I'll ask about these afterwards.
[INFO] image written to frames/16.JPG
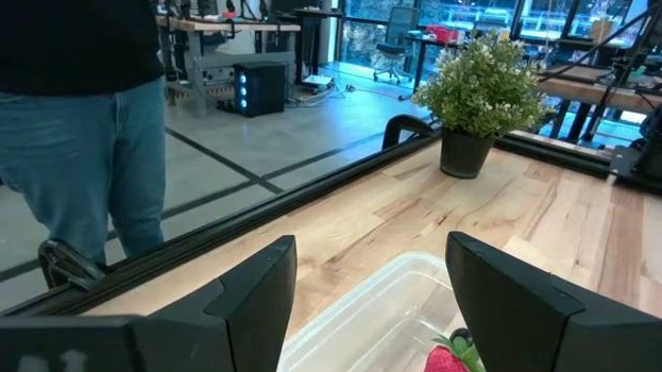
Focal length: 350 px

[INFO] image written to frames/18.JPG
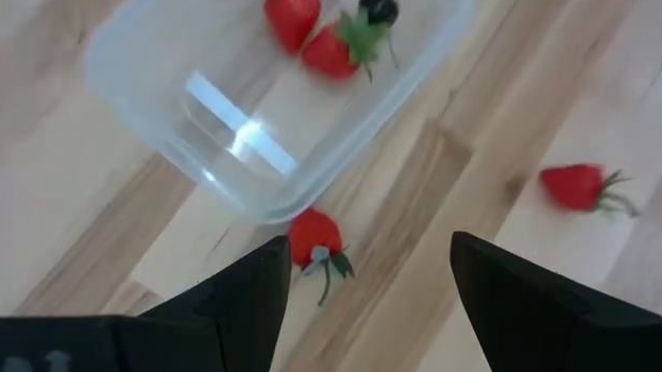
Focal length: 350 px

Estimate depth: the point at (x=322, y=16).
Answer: 22.1 cm
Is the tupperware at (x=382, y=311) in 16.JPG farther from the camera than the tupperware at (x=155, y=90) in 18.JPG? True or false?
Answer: true
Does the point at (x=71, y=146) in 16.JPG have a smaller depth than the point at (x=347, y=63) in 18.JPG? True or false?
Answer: false
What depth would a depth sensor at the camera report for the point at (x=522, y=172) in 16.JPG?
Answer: 62.0 cm
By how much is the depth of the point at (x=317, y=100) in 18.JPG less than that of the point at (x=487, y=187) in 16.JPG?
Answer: 33.1 cm
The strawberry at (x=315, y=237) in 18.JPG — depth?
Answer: 18.9 cm
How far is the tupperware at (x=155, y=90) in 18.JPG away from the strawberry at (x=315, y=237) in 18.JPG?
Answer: 12.8 cm
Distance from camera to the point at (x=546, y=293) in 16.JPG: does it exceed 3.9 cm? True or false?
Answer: true
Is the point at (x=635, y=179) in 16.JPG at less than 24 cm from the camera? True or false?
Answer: false
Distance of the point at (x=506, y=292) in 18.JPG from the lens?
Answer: 7.5 cm
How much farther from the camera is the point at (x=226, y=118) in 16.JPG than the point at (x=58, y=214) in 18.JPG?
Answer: 307.6 cm
